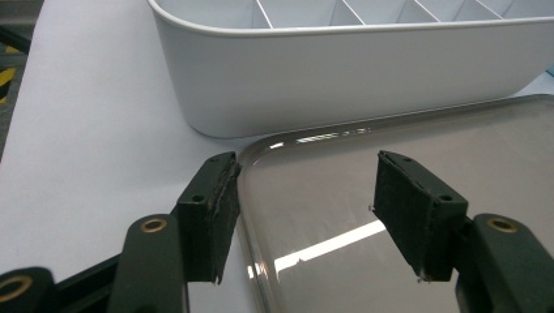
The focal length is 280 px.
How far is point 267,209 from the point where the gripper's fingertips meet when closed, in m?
0.048

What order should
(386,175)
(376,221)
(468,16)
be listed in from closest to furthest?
(386,175), (376,221), (468,16)

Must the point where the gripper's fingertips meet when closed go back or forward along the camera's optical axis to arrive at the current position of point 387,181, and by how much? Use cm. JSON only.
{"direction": "back", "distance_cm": 2.0}

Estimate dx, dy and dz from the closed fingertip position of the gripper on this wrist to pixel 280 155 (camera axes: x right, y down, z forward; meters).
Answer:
(-0.008, -0.008, 0.063)

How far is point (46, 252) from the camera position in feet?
0.420

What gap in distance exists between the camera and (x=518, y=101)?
0.791 ft

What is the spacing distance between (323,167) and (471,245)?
114 millimetres

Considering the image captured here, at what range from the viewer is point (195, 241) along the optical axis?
2.74 inches

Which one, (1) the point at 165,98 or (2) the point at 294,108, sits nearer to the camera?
(2) the point at 294,108

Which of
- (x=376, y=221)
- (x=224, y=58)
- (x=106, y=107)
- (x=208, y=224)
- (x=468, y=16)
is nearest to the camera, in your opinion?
(x=208, y=224)

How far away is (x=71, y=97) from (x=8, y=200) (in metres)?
0.076

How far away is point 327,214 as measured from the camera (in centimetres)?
15.7

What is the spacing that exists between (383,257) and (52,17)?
308 mm

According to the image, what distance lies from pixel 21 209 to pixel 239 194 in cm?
10.6

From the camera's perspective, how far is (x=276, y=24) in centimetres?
19.9

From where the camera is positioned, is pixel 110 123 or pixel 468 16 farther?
pixel 468 16

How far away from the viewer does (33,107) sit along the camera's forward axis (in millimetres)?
177

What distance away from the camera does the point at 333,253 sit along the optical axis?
0.473 ft

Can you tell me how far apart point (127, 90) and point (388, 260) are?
0.642 feet

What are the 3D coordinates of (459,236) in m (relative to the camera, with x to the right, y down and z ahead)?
(0.045, 0.020, 0.069)

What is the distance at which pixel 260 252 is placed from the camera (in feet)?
0.459

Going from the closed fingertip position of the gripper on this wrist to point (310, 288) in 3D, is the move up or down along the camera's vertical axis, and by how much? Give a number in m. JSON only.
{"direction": "down", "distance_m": 0.055}

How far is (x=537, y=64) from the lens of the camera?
0.211 meters

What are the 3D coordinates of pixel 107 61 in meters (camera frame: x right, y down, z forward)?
(-0.127, -0.071, 0.210)

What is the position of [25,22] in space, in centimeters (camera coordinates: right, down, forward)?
(-106.7, -56.8, 119.5)

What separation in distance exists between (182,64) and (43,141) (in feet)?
0.332

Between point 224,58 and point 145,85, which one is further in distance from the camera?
point 145,85
